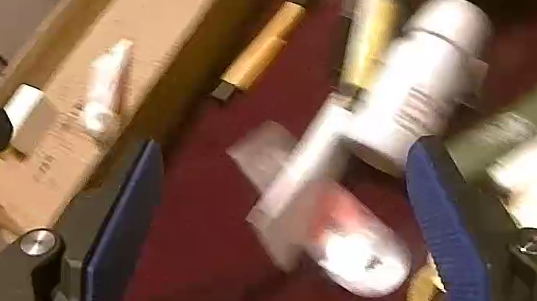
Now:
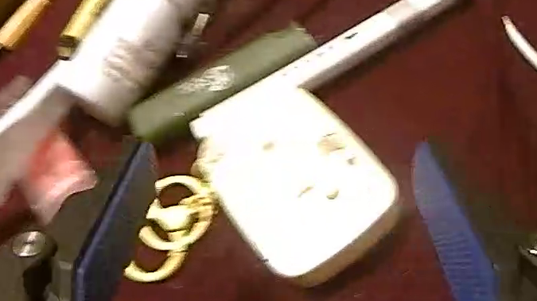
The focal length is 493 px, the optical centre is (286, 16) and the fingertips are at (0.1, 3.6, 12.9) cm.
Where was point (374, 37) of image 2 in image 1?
out of view
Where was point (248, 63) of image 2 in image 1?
out of view
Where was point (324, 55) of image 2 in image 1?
out of view
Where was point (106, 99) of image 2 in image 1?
[397, 150]
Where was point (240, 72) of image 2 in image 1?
[533, 120]
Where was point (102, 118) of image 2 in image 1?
[386, 169]
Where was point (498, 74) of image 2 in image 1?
out of view
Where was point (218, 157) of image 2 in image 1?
[532, 208]
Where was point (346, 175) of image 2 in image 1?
out of view
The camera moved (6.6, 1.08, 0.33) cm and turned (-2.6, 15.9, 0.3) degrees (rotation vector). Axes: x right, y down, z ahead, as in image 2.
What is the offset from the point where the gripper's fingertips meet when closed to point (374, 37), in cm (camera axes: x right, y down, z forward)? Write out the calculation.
In image 1: out of view, so can't triangulate
Estimated depth ~ 19.1 cm
Right of the camera = (x - centre x) * depth / focal length = (374 - 286) * 19.1 / 493 = 3.4 cm
Down from the camera = (y - centre y) * depth / focal length = (37 - 16) * 19.1 / 493 = 0.8 cm
Offset = (right, down, depth) - fingertips = (3.4, 0.8, 19.1) - (0.1, 3.6, 12.9) = (3.3, -2.8, 6.2) cm
If I closed now, would that point be between the fingertips? no
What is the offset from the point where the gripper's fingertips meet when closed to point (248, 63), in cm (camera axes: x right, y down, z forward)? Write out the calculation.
In image 1: out of view, so can't triangulate
Estimated depth ~ 19.7 cm
Right of the camera = (x - centre x) * depth / focal length = (248 - 286) * 19.7 / 493 = -1.5 cm
Down from the camera = (y - centre y) * depth / focal length = (63 - 16) * 19.7 / 493 = 1.9 cm
Offset = (right, down, depth) - fingertips = (-1.5, 1.9, 19.7) - (0.1, 3.6, 12.9) = (-1.6, -1.7, 6.8) cm
If I closed now, would that point be between the fingertips? no
